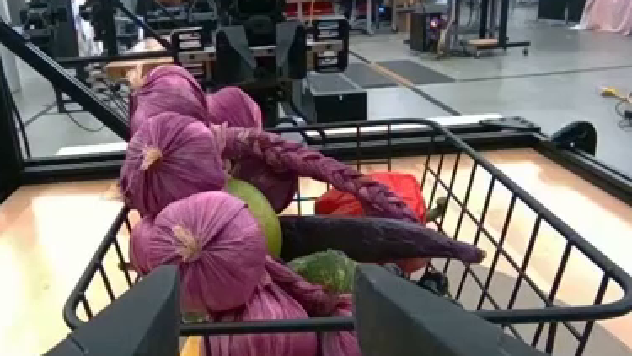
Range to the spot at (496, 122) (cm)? roughly 84.6cm
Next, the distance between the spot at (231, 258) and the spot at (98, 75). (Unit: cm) roughly 214.2cm
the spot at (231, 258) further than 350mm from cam no
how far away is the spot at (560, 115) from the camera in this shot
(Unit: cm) roughly 422.7cm
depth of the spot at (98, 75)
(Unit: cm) roughly 212.3cm
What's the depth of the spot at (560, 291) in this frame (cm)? roughly 44.4cm
